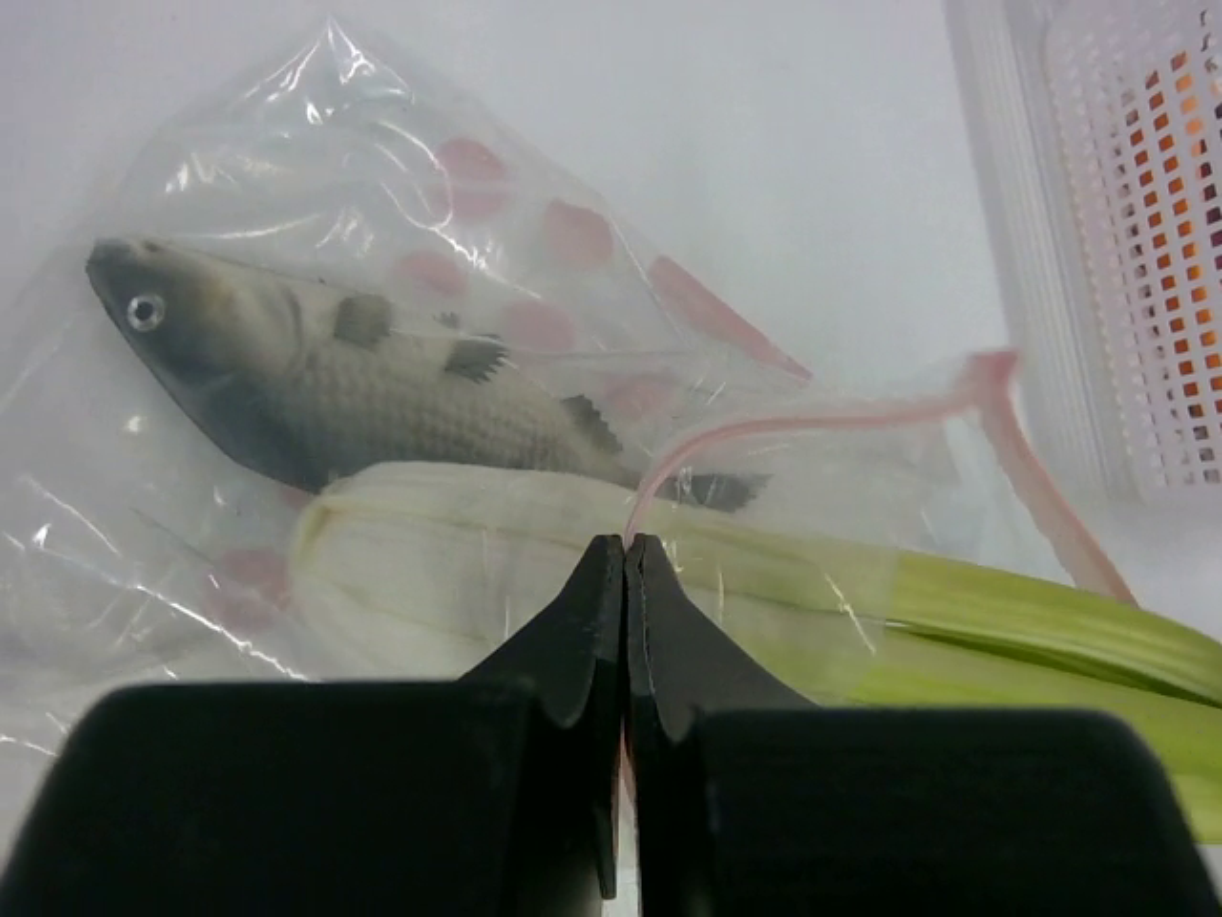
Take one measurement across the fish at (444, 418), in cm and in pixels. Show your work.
Real size: about 15.7 cm
Endpoints: (123, 337), (624, 464)
Size in the image = sqrt((624 - 123)^2 + (464 - 337)^2) = 517 px
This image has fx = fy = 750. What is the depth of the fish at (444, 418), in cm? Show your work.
Distance = focal length * real size / size in the image = 750 * 15.7 / 517 = 22.8 cm
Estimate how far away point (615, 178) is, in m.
0.295
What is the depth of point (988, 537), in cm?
34.4
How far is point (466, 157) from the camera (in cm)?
26.9
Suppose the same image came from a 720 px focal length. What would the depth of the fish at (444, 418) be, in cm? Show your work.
Distance = focal length * real size / size in the image = 720 * 15.7 / 517 = 21.9 cm
